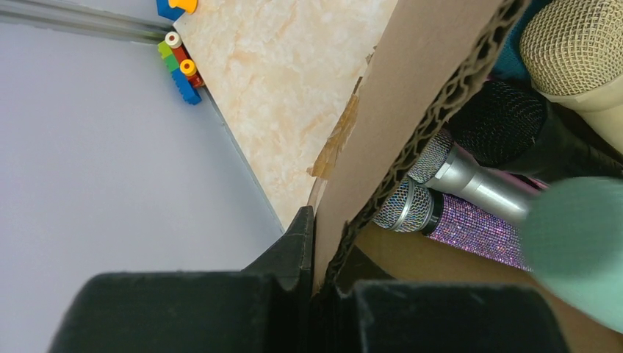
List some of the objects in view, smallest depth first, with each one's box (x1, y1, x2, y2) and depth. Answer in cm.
colorful toy block: [180, 59, 197, 77]; 57.7 cm
colorful toy block: [171, 68, 201, 105]; 58.3 cm
colorful toy block: [187, 74, 204, 88]; 58.4 cm
colorful toy block: [171, 46, 190, 63]; 58.5 cm
colorful toy block: [165, 31, 183, 49]; 58.9 cm
colorful toy block: [164, 55, 180, 72]; 59.1 cm
colorful toy block: [158, 41, 173, 60]; 59.2 cm

